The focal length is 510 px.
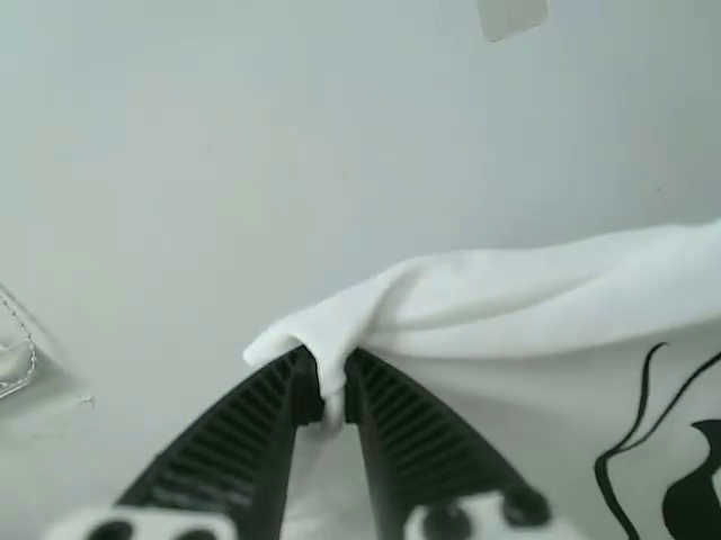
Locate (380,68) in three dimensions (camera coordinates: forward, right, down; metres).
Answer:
(0.461, 0.020, -0.184)

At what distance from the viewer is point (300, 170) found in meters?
0.49

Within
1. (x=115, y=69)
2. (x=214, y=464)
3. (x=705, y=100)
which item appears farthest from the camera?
(x=705, y=100)

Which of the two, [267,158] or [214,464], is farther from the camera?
[267,158]

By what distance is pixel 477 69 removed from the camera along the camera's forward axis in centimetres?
46.8

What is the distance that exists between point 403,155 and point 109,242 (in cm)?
30.0

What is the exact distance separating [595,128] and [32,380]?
2.092 feet

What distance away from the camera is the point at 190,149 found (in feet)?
1.56

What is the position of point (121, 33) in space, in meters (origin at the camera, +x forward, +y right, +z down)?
(0.439, -0.204, -0.206)

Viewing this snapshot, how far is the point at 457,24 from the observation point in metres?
0.45

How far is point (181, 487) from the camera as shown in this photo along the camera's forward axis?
0.278 ft

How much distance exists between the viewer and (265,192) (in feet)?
1.64

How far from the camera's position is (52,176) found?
47.0 centimetres

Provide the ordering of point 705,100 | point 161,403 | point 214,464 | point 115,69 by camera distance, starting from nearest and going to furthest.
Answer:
1. point 214,464
2. point 115,69
3. point 705,100
4. point 161,403

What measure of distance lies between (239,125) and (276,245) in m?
0.12

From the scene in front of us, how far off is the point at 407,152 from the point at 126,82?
0.857 ft

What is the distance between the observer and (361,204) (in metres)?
0.51

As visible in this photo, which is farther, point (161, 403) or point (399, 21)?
point (161, 403)

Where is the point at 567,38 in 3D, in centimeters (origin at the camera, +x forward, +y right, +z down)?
(46.6, 19.1, -21.2)

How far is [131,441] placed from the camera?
592 mm

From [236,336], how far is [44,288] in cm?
19.4

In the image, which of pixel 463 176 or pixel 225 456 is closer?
pixel 225 456

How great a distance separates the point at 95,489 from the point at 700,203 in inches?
29.85
